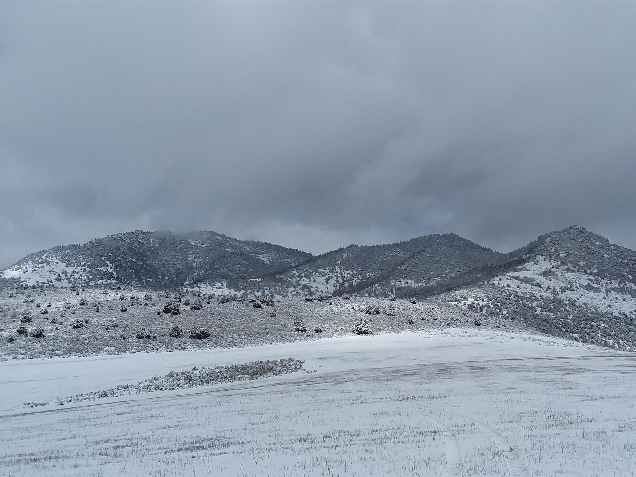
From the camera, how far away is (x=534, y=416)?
49.8ft

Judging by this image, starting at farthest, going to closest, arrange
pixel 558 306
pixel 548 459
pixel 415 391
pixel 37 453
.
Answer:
pixel 558 306
pixel 415 391
pixel 37 453
pixel 548 459

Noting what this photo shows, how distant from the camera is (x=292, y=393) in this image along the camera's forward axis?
75.9ft

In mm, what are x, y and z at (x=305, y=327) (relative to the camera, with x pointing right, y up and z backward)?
(-1338, -10778, -52289)

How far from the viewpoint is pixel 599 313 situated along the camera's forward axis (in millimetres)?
66052

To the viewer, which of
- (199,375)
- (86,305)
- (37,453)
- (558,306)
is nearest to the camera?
(37,453)

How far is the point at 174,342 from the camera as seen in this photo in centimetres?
4373

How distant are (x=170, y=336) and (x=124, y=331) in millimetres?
4395

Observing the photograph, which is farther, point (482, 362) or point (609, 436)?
point (482, 362)

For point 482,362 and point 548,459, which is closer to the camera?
point 548,459

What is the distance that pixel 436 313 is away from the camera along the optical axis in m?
59.1

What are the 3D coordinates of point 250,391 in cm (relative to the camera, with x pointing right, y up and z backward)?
(-370, -858, -2442)

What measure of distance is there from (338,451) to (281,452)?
1.69m

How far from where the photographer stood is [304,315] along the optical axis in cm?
5626

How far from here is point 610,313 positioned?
219ft

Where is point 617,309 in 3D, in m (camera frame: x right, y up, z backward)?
(50.09, -12.01, -68.57)

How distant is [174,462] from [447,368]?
2236cm

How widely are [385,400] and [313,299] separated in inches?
1812

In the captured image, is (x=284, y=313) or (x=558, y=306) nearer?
(x=284, y=313)

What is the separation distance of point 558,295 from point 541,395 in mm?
61327

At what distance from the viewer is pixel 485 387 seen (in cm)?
2194

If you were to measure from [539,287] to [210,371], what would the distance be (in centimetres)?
6386

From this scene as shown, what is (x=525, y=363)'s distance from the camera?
3245 centimetres
